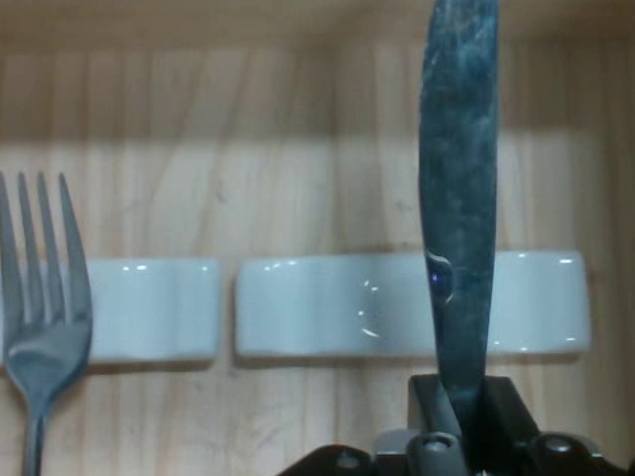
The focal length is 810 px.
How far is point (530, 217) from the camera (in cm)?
27.6
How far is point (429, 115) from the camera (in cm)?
16.9
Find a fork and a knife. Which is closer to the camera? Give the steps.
Fork: at (46, 335), depth ≈ 25.9 cm
Knife: at (459, 109), depth ≈ 16.7 cm
Depths: 16.7 < 25.9
Answer: knife
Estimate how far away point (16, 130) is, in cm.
28.5
